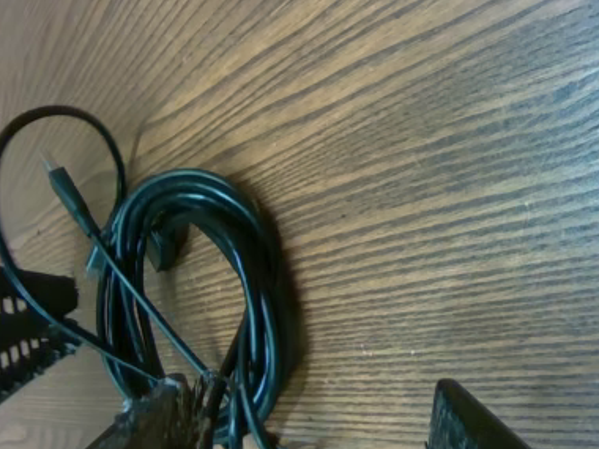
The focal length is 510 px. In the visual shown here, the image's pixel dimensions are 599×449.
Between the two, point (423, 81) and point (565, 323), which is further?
point (423, 81)

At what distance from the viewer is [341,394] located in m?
0.186

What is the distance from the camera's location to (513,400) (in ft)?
0.458

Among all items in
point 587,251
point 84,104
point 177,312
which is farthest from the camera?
point 84,104

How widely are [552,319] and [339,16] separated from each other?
0.386ft

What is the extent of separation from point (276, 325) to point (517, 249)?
0.093 metres

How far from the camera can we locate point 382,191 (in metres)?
0.167

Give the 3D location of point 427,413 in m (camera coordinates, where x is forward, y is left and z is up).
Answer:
(0.160, -0.041, -0.060)

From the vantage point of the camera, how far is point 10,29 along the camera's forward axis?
0.426 metres

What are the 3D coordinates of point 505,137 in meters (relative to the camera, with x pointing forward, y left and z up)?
(0.135, -0.056, 0.023)

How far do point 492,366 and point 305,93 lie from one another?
0.112 metres

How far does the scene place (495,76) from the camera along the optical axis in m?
0.136

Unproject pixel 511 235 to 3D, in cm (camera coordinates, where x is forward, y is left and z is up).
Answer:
(13.6, -5.8, -0.3)

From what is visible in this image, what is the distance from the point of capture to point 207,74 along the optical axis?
23.1cm

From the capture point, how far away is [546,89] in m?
0.127

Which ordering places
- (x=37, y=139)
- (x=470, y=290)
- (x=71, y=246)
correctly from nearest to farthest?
(x=470, y=290) < (x=71, y=246) < (x=37, y=139)

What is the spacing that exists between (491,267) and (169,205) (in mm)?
140

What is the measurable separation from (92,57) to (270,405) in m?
0.240

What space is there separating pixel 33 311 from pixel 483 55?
0.688 ft

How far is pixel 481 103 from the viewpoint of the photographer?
0.457 ft

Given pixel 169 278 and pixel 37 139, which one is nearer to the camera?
pixel 169 278

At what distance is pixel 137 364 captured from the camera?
243 millimetres

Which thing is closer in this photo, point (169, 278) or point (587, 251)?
point (587, 251)
